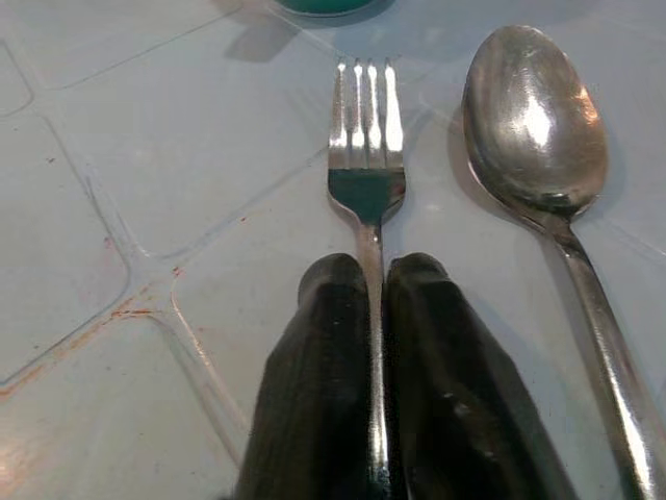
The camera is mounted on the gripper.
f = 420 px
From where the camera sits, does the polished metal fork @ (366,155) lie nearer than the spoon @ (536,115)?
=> no
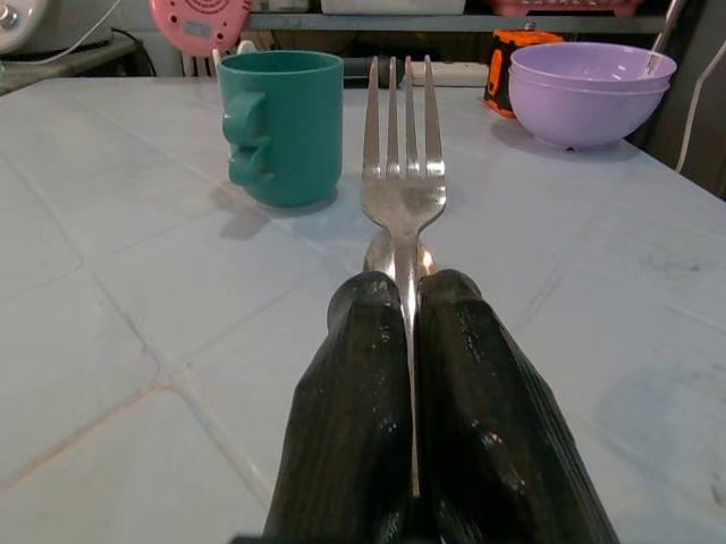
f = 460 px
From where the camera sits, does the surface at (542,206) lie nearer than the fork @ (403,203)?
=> no
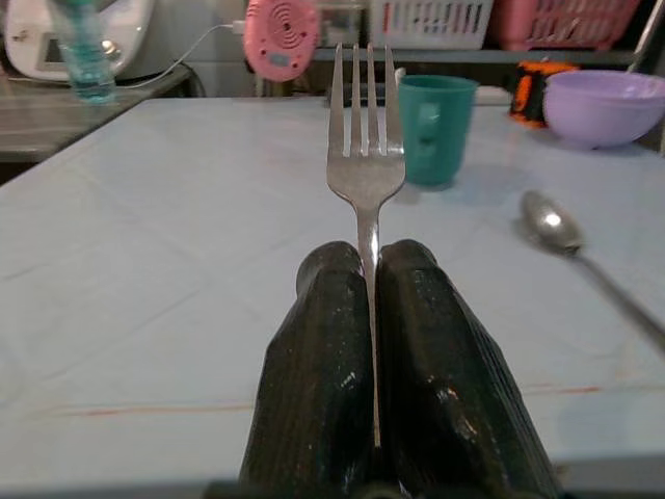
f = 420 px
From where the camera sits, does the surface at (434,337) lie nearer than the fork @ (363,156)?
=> yes
